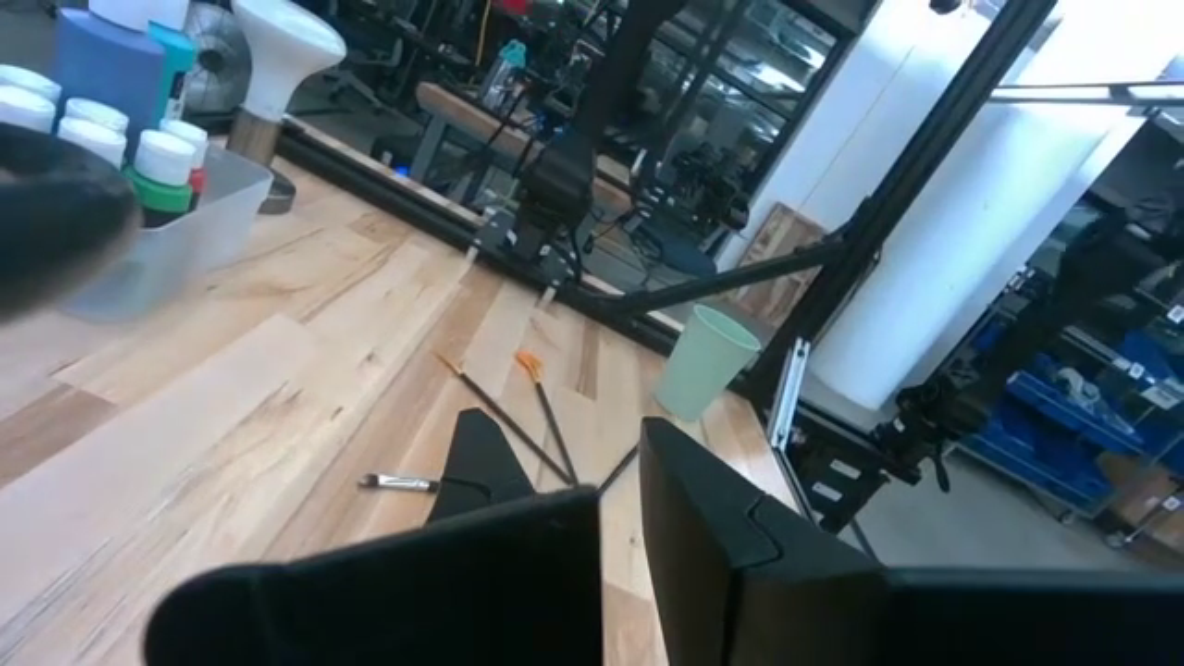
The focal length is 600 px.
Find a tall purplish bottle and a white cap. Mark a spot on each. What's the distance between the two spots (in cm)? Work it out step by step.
Tall purplish bottle: at (108, 65), depth: about 34.3 cm
White cap: at (161, 154), depth: about 34.3 cm
Offset across the image: about 6.0 cm
Depth offset = 34.3 - 34.3 = 0.0 cm
Straight-line distance = sqrt(offset across the image^2 + depth offset^2) = sqrt(6.0^2 + 0.0^2) = 6.0 cm
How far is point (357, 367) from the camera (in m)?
0.43
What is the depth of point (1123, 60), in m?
2.92
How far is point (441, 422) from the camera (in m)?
0.43
